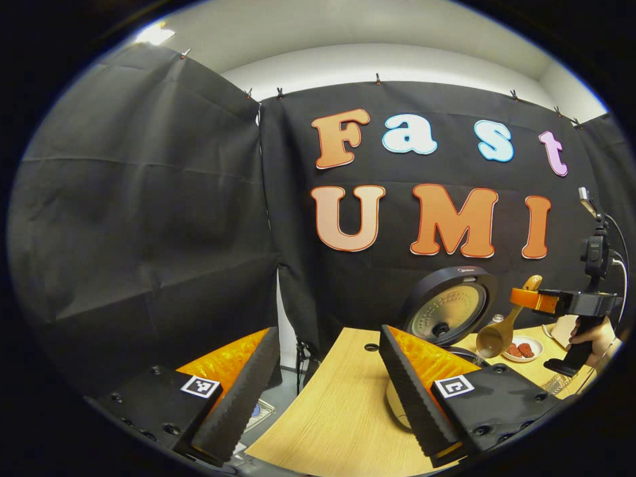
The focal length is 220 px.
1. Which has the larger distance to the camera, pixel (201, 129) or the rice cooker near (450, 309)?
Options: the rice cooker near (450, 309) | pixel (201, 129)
pixel (201, 129)
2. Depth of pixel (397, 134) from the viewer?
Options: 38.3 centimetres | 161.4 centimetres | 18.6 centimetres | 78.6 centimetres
78.6 centimetres
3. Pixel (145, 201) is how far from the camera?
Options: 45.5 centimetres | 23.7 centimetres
45.5 centimetres
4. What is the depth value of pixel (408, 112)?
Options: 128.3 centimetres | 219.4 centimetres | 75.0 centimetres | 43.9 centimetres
75.0 centimetres
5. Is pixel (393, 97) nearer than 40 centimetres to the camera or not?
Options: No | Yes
No
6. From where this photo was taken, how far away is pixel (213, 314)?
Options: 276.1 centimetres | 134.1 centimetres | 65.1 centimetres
65.1 centimetres
